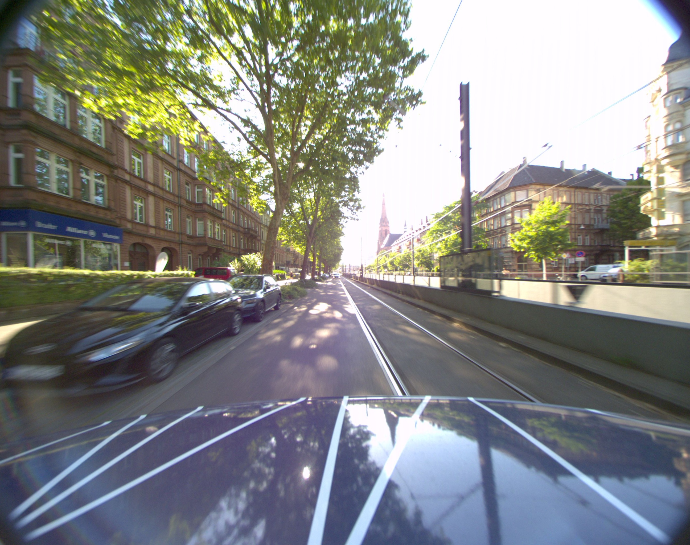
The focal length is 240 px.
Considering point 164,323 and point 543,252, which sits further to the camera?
point 543,252

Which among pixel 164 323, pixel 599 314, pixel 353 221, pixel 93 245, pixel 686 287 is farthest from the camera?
pixel 353 221

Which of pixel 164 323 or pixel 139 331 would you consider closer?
pixel 139 331

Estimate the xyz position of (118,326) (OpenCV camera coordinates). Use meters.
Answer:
(-3.24, 0.73, 3.45)

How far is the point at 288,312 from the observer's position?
34.7 ft

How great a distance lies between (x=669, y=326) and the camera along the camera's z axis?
852cm

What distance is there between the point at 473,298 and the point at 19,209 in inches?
768

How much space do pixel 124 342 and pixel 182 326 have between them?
87 centimetres

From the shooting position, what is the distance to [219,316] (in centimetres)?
513

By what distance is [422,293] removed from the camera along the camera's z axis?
34.8ft

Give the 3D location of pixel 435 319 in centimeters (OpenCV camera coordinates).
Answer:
(289, 144, 789)

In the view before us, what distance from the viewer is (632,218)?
35795 mm

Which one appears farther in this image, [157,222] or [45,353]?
[157,222]

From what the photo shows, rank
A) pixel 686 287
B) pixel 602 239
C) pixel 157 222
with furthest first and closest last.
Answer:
pixel 602 239 > pixel 157 222 > pixel 686 287

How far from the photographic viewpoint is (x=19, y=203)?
1149cm

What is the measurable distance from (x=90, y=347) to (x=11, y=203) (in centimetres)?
1574

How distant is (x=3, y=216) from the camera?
36.7 feet

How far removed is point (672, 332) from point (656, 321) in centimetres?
53

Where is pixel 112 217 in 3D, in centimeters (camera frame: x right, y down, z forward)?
(-1513, -370, 1566)

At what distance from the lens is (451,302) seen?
25.8 feet

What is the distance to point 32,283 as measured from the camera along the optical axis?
7767 millimetres

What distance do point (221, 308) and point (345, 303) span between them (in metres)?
8.25

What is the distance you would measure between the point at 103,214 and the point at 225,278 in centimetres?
932
